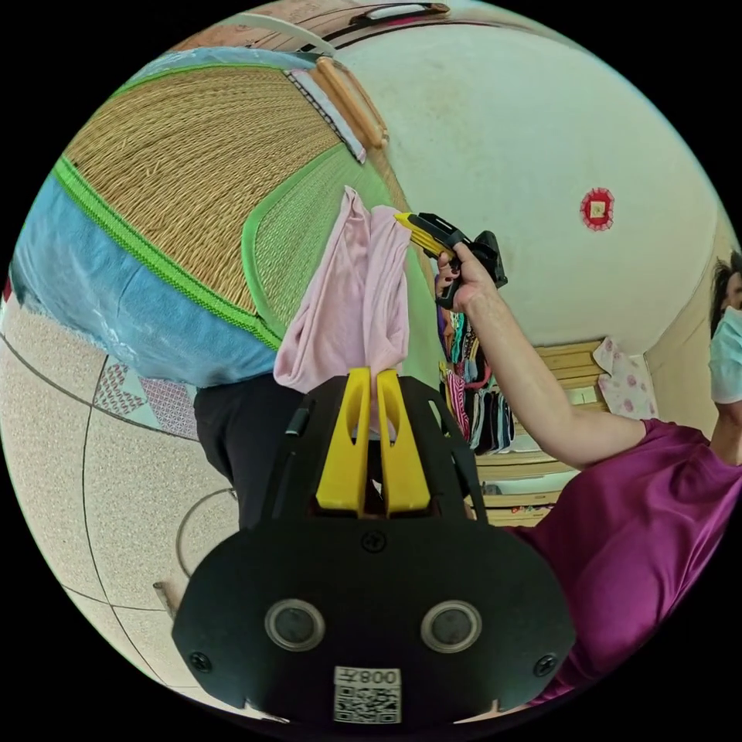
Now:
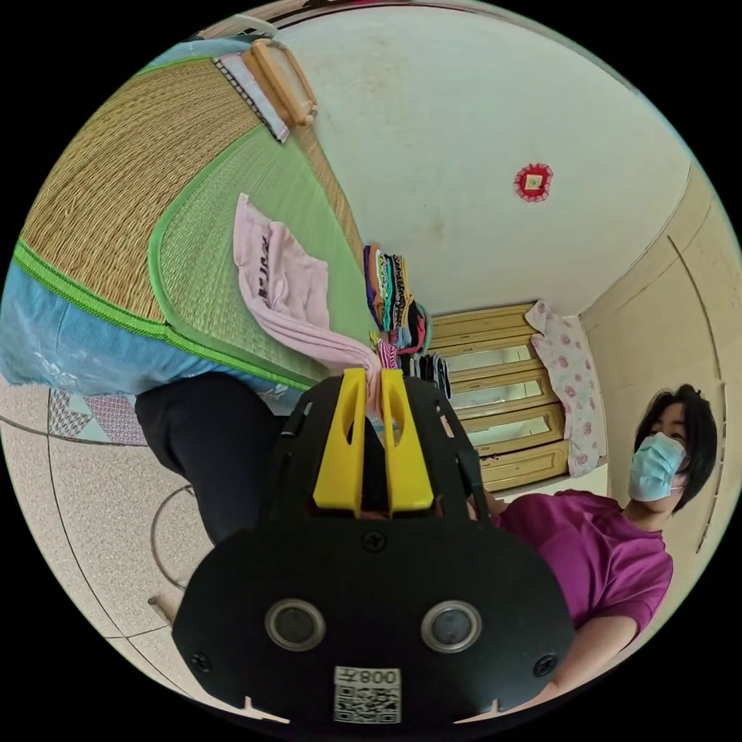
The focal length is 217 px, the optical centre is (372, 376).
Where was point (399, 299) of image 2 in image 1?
[470, 331]
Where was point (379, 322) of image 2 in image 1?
[448, 353]
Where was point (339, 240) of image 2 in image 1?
[415, 267]
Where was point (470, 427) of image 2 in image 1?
[528, 472]
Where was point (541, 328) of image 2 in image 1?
[608, 367]
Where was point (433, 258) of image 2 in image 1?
[503, 290]
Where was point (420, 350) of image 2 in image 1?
[485, 386]
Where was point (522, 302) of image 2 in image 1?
[590, 339]
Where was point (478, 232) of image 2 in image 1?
[548, 263]
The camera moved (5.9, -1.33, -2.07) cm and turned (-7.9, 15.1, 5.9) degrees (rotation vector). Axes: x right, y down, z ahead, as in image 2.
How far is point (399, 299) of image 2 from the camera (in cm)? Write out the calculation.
Match in image 1: (470, 331)
Lens distortion: too large to triangulate
Estimated depth ≈ 139.0 cm
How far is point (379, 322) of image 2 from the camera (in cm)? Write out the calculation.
Match in image 1: (448, 353)
Lens distortion: small
With the camera's turn undone = (448, 353) rotated by (7.9, -15.1, -5.9) degrees = (385, 319)
Disparity in x = 385 − 379 = 6 px, too small to triangulate
Estimated depth ≈ 161.8 cm
